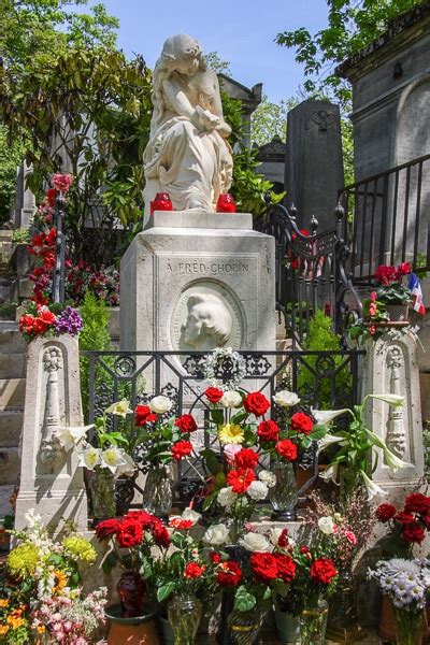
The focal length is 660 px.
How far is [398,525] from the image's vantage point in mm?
3881

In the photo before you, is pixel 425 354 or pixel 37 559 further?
pixel 425 354

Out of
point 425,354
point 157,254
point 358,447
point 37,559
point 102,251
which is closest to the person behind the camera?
point 37,559

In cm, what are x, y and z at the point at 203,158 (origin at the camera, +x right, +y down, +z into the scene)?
(-10, -150, 600)

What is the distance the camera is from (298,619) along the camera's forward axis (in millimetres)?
3508

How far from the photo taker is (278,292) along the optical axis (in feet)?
29.4

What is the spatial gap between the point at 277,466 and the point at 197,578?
895 millimetres

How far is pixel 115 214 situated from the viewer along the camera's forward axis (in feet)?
37.0

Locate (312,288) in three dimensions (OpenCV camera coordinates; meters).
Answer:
(1.16, -0.40, 7.81)

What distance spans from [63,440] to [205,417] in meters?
0.91

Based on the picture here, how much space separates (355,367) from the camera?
446cm

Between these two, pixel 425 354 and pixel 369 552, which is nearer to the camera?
pixel 369 552

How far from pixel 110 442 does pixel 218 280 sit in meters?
1.85

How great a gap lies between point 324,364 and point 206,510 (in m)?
2.41

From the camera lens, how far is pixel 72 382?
149 inches

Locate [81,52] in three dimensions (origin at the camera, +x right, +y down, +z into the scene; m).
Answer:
(-2.26, -4.56, 11.07)

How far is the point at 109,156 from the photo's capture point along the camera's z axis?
1188 cm

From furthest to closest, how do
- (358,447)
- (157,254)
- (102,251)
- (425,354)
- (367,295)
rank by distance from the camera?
(102,251), (367,295), (425,354), (157,254), (358,447)

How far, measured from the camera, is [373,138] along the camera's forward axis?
34.2 ft

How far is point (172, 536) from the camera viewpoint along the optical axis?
352 centimetres

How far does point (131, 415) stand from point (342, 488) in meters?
1.42

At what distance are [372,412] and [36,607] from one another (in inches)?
89.0

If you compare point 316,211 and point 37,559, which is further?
point 316,211
